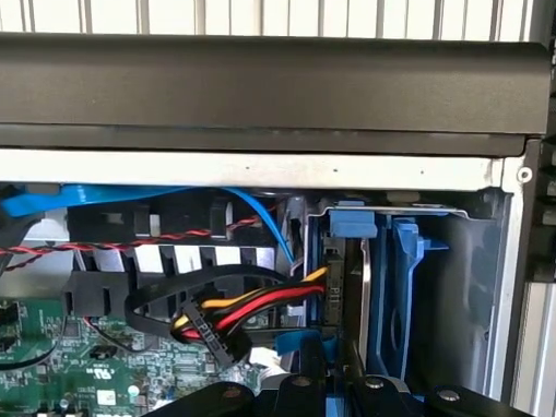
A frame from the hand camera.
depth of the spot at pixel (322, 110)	13.6 centimeters
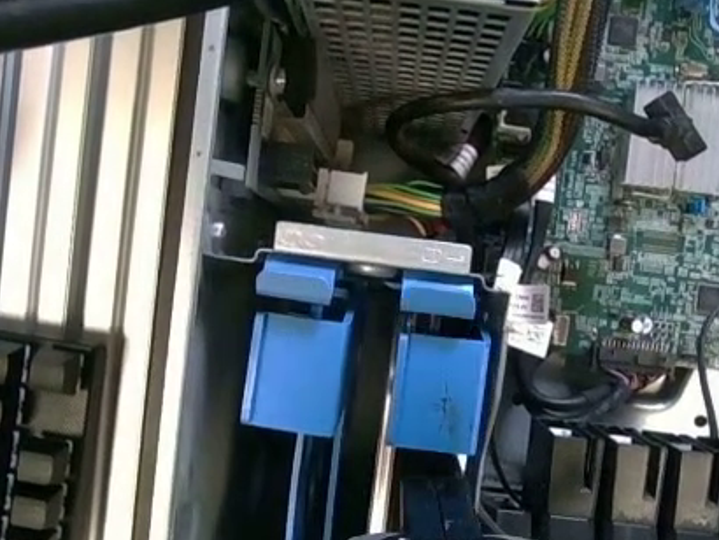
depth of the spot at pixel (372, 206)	22.0 centimeters
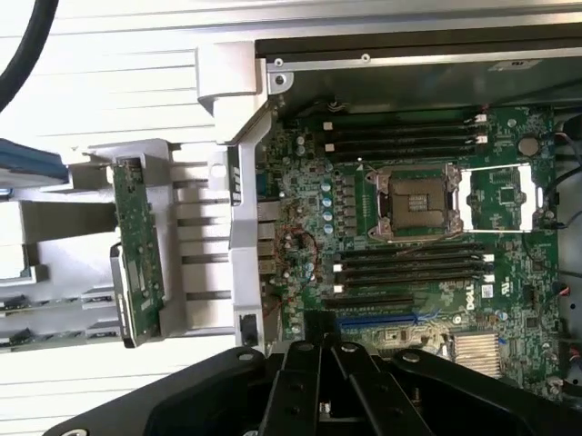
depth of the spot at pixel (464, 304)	36.6 centimeters
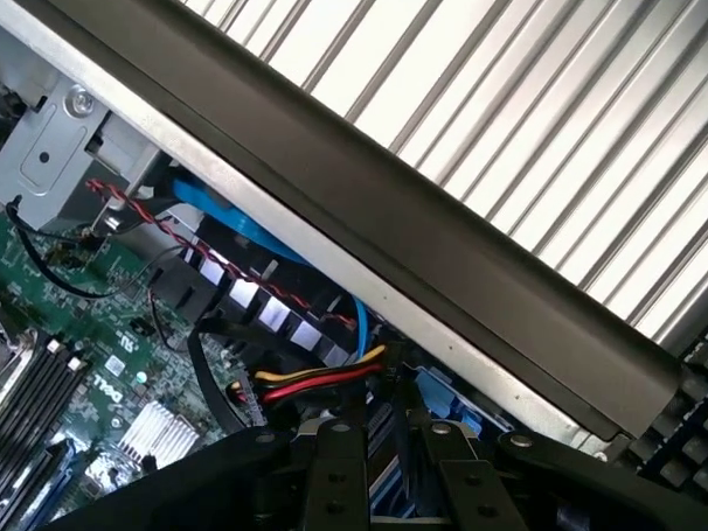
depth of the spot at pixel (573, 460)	8.8 centimeters
